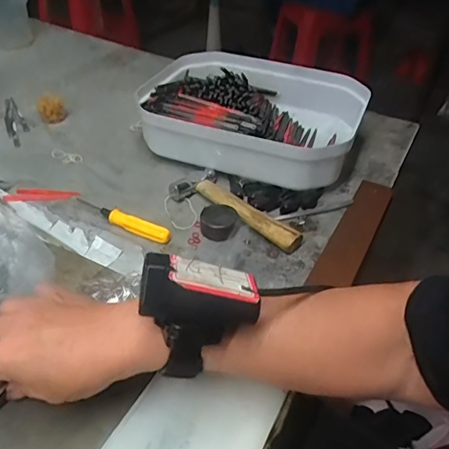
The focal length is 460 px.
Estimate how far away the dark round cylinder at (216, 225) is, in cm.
48.4
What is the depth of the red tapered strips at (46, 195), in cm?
52.2
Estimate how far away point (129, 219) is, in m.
0.480
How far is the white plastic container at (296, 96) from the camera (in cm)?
61.0
